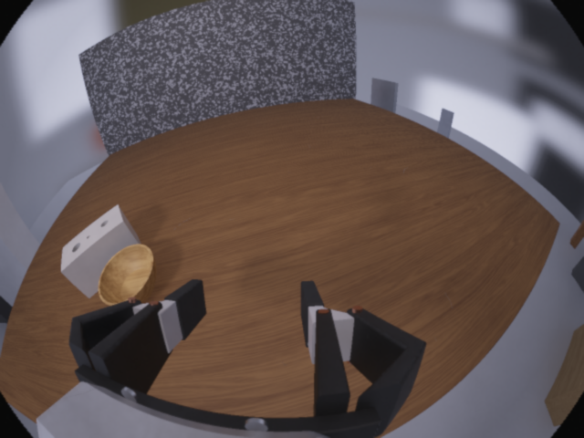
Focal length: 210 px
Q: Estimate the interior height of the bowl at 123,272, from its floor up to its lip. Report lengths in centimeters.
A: About 2.6 centimetres
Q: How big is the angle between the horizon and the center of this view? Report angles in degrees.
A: About 42 deg
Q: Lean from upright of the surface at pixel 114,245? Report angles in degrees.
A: About 0 deg
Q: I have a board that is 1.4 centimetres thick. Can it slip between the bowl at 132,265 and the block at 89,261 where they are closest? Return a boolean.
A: False
